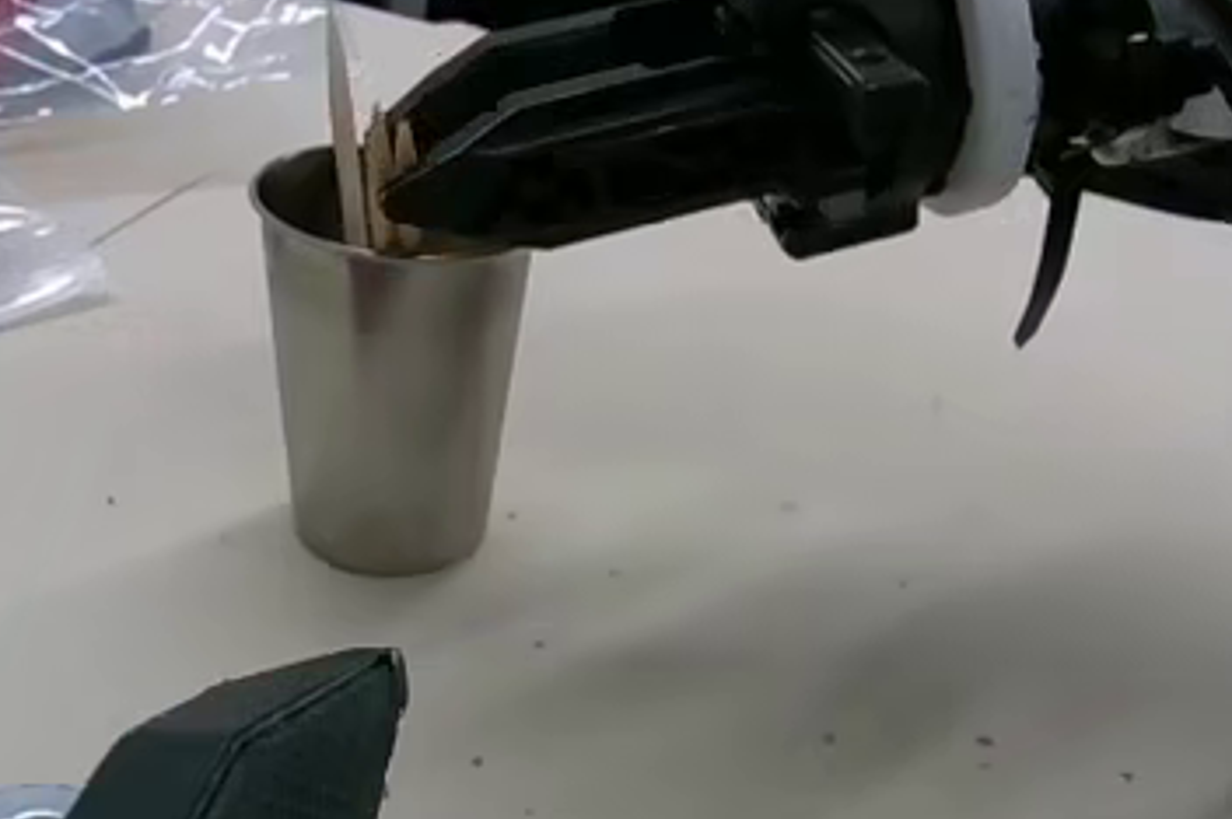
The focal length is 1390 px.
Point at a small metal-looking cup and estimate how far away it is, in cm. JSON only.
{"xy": [393, 344], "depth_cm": 29.4}
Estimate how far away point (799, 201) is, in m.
0.261
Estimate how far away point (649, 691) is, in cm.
32.5
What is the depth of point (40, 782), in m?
0.269
